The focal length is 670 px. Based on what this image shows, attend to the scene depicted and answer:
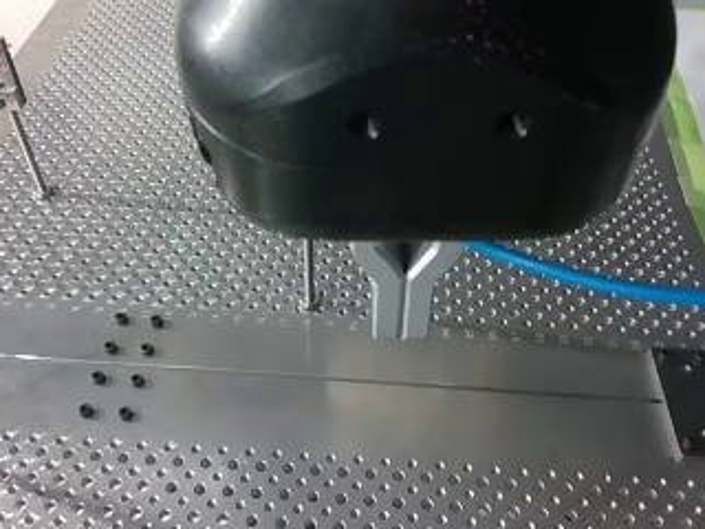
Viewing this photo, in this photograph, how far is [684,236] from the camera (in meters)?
0.665

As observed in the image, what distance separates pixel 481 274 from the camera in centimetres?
62.1

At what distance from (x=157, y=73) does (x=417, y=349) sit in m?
0.510

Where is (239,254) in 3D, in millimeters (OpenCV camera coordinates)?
(-107, -9, 630)

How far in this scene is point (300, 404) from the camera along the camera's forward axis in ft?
1.704

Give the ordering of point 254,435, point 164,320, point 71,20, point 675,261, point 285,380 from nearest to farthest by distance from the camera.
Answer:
point 254,435, point 285,380, point 164,320, point 675,261, point 71,20

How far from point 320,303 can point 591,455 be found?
0.250m

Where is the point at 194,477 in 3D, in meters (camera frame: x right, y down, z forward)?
(-0.112, 0.152, 0.475)

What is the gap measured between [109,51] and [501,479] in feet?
2.347

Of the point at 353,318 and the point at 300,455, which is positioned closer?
the point at 300,455

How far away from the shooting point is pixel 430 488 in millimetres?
475

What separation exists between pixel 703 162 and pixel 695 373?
306mm

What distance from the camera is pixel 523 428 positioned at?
0.512m

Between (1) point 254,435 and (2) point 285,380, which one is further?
(2) point 285,380

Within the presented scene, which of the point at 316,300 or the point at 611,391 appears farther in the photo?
the point at 316,300

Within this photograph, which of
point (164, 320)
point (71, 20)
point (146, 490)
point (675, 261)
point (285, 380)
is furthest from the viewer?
point (71, 20)

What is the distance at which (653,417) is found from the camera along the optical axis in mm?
523

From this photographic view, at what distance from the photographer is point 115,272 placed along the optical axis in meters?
0.610

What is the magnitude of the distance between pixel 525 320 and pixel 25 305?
43.4 centimetres

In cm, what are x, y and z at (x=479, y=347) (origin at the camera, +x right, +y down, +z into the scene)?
(10.7, 7.0, 56.4)

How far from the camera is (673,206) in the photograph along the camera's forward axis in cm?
69.6

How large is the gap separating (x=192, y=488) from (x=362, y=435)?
12.8cm

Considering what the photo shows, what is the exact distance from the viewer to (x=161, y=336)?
0.561 metres
